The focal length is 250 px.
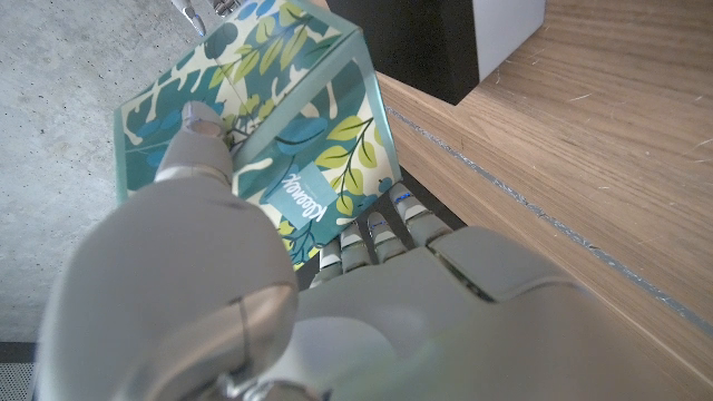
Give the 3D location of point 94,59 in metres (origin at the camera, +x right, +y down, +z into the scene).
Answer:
(-0.740, -0.389, 0.720)

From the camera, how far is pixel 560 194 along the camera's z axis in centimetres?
27.4

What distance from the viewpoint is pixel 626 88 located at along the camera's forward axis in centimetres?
16.1

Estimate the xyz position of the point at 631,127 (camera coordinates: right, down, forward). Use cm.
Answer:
(19.4, -5.0, 17.3)

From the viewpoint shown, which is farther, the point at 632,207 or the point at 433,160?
the point at 433,160

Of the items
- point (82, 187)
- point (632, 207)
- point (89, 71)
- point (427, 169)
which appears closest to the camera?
point (632, 207)

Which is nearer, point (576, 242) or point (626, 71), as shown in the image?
point (626, 71)

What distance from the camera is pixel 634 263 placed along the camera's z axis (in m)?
0.25

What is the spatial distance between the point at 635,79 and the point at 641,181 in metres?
0.08

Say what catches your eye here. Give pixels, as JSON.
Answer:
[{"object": "printed box", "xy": [292, 133]}]

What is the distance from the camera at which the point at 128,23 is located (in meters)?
0.71

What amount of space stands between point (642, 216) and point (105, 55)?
45.78 inches

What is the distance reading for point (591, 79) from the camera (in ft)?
0.57

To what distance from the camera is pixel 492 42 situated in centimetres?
16.2

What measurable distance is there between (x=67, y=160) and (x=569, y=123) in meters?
1.28

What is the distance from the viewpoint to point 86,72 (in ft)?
2.39

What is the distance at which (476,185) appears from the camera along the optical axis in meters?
0.43

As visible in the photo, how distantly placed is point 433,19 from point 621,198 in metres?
0.22
